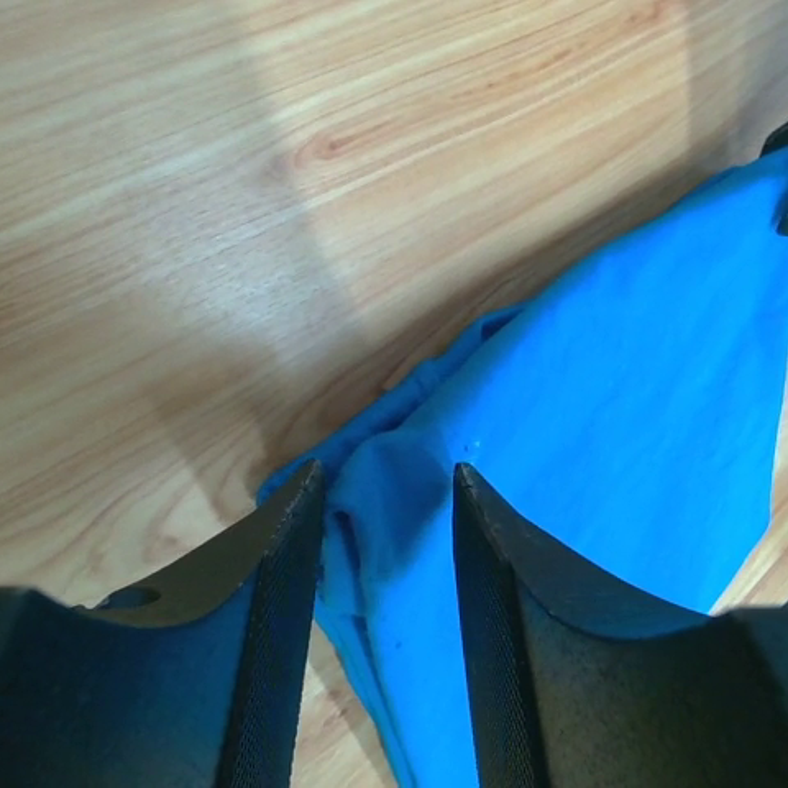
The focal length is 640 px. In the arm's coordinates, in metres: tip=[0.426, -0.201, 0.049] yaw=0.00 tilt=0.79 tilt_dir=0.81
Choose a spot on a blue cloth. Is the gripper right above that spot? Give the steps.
Blue cloth: at (616, 401)
Spot straight below the gripper: (380, 482)
Error right in the picture ≈ 0.107 m
Error up in the picture ≈ -0.004 m
Picture right, in the arm's axes = (cos(yaw), sin(yaw)) = (cos(0.00), sin(0.00)) = (1.000, 0.000)
Picture up, in the arm's axes = (-sin(yaw), cos(yaw)) = (0.000, 1.000)
Move = error right × picture right + error up × picture up = 0.107 × (1.000, 0.000) + (-0.004) × (0.000, 1.000) = (0.107, -0.004) m
New position = tip + move = (0.426, -0.201) + (0.107, -0.004) = (0.533, -0.205) m
Length of the move = √(0.107² + (-0.004)²) = 0.107 m
Lined up (within 0.02 m)? 0.107 ≥ 0.02, so no
